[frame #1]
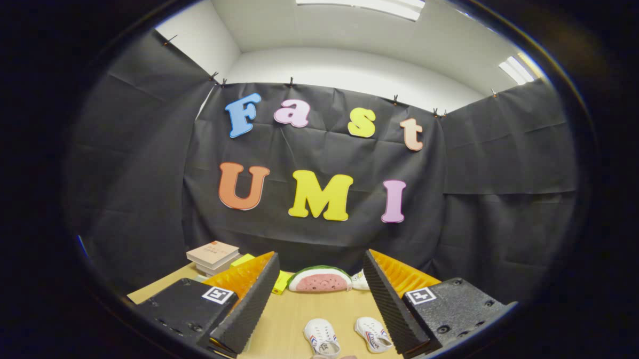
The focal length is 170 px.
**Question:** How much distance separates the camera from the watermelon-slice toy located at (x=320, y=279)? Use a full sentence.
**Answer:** Looking through the camera, the watermelon-slice toy located at (x=320, y=279) is about 63.7 centimetres away.

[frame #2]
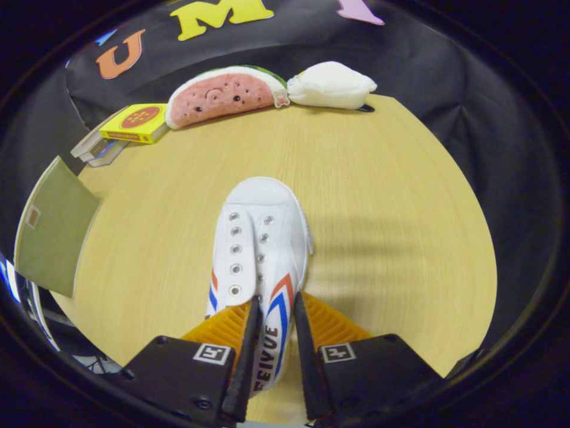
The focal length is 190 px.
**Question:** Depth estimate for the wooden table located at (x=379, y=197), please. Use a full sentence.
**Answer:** The depth of the wooden table located at (x=379, y=197) is 21.1 centimetres.

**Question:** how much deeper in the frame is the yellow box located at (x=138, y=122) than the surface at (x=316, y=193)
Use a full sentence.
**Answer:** Seen from the camera, the yellow box located at (x=138, y=122) lies further off than the surface at (x=316, y=193) by about 13.3 centimetres.

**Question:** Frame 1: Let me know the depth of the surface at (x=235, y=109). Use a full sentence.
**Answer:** Relative to the camera, the surface at (x=235, y=109) sits at a depth of 103.9 centimetres.

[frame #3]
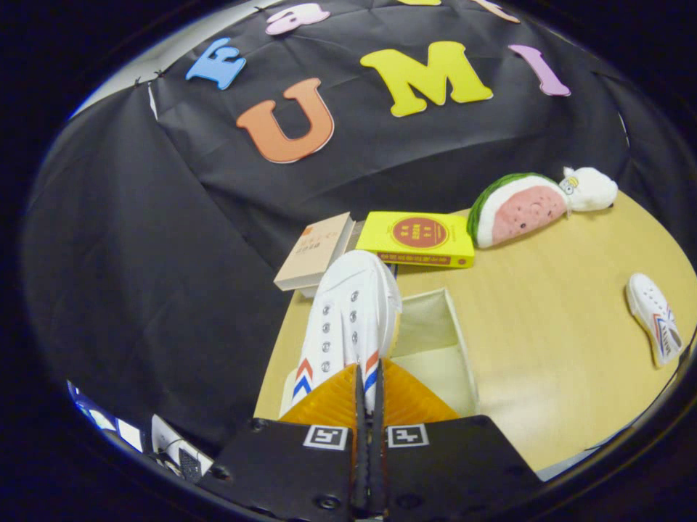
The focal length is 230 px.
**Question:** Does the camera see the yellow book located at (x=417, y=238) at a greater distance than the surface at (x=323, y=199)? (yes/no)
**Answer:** No

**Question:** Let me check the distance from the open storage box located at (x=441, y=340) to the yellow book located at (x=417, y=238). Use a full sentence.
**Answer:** The distance from the open storage box located at (x=441, y=340) to the yellow book located at (x=417, y=238) is 27.1 centimetres.

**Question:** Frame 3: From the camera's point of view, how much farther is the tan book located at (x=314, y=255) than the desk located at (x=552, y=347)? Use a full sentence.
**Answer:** Compared with the desk located at (x=552, y=347), the tan book located at (x=314, y=255) is farther from the lens by 31.8 centimetres.

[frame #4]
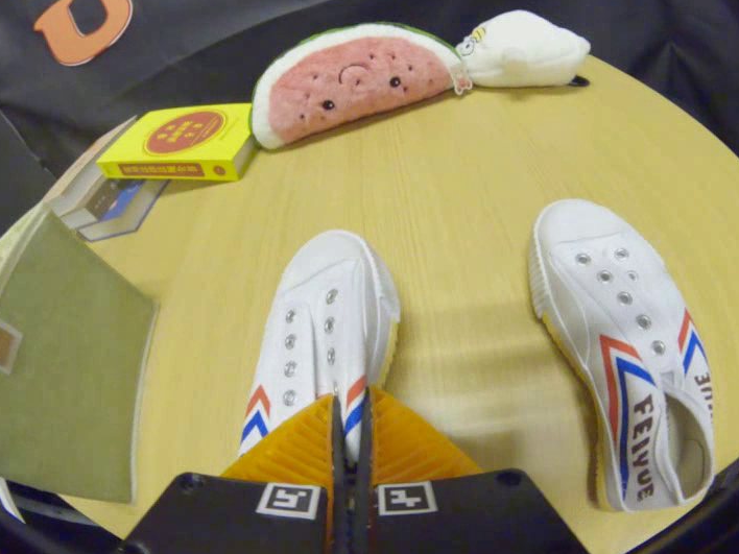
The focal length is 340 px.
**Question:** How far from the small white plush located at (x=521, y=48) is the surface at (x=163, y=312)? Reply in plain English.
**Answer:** Straight-line distance, the surface at (x=163, y=312) to the small white plush located at (x=521, y=48): 55.7 centimetres.

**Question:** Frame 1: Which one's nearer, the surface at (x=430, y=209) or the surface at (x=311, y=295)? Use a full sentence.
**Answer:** Weighing the surface at (x=430, y=209) against the surface at (x=311, y=295) for camera distance, the nearer is the surface at (x=311, y=295).

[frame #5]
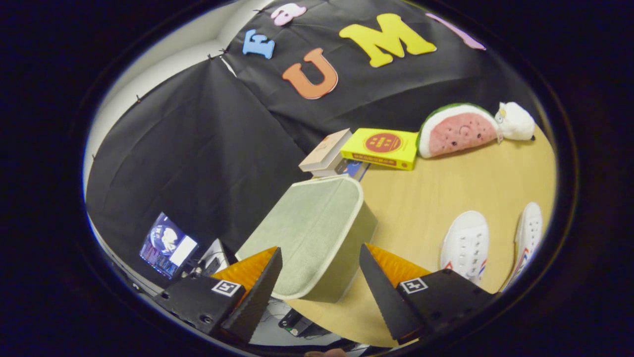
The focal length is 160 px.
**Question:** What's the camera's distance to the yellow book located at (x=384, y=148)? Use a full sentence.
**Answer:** The z-distance from the camera to the yellow book located at (x=384, y=148) is 49.4 centimetres.

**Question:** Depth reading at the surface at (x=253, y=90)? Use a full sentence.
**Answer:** The estimated depth of the surface at (x=253, y=90) from the camera is 86.3 centimetres.

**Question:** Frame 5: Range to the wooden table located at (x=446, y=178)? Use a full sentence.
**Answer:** The wooden table located at (x=446, y=178) lies at roughly 33.7 centimetres from the camera.

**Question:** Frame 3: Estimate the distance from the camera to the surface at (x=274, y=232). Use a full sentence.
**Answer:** Relative to the camera, the surface at (x=274, y=232) sits at a depth of 89.0 centimetres.

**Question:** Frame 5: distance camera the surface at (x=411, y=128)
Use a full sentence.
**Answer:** The camera is separated from the surface at (x=411, y=128) by 63.0 centimetres.

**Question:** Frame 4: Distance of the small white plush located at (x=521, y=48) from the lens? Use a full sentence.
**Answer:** The image puts the small white plush located at (x=521, y=48) at a depth of 29.1 centimetres.

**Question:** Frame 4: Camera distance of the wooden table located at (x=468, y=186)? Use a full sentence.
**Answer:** The camera sees the wooden table located at (x=468, y=186) at a depth of 28.9 centimetres.

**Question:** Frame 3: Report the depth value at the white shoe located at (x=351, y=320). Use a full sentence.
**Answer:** Along the camera's viewing axis, the white shoe located at (x=351, y=320) is 15.8 centimetres out.

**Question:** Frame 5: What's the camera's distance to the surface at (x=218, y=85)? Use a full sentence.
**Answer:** Seen from the camera, the surface at (x=218, y=85) lies at a depth of 74.4 centimetres.

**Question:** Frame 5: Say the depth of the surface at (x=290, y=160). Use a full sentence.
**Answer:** Along the camera's viewing axis, the surface at (x=290, y=160) is 105.8 centimetres out.

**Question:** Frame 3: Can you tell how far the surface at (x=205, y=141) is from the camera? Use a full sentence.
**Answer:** Seen from the camera, the surface at (x=205, y=141) lies at a depth of 65.1 centimetres.

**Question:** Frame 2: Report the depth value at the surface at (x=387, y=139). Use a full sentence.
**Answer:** From the lens, the surface at (x=387, y=139) is about 27.6 centimetres away.

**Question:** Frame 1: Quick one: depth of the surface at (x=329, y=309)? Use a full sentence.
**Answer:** The depth of the surface at (x=329, y=309) is 50.0 centimetres.

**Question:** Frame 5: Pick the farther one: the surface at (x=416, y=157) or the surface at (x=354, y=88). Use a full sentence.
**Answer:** Of the surface at (x=416, y=157) and the surface at (x=354, y=88), the camera is farther from the surface at (x=354, y=88).

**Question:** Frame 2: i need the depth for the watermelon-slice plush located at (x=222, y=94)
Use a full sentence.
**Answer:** The camera's distance to the watermelon-slice plush located at (x=222, y=94) comes out to 31.6 centimetres.

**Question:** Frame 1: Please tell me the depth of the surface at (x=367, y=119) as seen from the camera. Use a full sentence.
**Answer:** In camera coordinates, the surface at (x=367, y=119) has a depth of 110.1 centimetres.

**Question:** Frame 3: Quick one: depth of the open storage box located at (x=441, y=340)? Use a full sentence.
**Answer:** The open storage box located at (x=441, y=340) lies at roughly 31.9 centimetres from the camera.

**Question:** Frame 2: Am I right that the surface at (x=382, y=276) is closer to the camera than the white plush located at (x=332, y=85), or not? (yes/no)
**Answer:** Yes

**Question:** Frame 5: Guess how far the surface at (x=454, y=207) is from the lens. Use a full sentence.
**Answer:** The distance between the lens and the surface at (x=454, y=207) is 26.6 centimetres.

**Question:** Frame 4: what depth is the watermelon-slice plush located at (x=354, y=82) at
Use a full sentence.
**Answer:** The watermelon-slice plush located at (x=354, y=82) has a depth from the camera of 34.2 centimetres.

